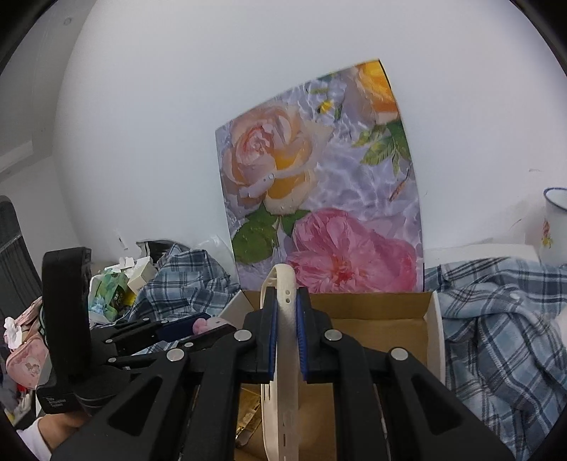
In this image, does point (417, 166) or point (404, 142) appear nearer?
point (404, 142)

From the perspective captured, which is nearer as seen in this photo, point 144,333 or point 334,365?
point 334,365

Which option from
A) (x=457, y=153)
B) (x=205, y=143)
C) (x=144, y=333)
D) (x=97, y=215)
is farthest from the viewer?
(x=97, y=215)

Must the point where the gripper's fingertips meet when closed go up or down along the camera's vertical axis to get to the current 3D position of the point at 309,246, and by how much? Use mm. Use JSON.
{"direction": "up", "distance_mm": 23}

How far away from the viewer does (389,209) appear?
223 millimetres

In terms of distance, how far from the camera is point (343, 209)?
0.255 m

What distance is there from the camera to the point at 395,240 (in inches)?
8.86

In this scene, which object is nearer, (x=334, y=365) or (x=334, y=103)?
(x=334, y=365)

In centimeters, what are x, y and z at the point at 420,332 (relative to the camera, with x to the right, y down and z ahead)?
(13.9, 9.6, 17.2)

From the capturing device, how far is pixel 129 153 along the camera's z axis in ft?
1.818

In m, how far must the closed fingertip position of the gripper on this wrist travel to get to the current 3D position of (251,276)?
0.241

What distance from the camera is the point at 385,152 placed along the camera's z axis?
21.2 centimetres

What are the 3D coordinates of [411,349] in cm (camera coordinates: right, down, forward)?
(12.4, 10.8, 16.2)

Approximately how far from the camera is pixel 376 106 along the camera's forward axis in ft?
0.667

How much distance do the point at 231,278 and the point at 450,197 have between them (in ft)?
1.394

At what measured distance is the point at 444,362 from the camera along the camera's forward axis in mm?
105

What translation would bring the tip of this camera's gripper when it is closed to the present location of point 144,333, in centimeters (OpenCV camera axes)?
(-12.9, 5.3, 2.9)

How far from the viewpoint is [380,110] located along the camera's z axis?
7.96 inches

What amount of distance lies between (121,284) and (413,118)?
0.674 m

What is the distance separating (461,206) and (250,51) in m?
0.446

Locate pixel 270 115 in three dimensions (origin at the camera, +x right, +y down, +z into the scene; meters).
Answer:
(-0.017, -0.179, 0.284)

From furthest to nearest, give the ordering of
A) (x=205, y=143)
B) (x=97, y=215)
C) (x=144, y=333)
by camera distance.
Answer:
(x=97, y=215), (x=205, y=143), (x=144, y=333)

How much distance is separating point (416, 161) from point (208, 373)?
0.341m

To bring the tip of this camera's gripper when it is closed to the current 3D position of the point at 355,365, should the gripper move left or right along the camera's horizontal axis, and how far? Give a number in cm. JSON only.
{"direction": "right", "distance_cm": 2.2}

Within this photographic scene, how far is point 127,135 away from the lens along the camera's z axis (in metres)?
0.525

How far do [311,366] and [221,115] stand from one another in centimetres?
43.4

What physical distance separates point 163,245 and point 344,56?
24.06 inches
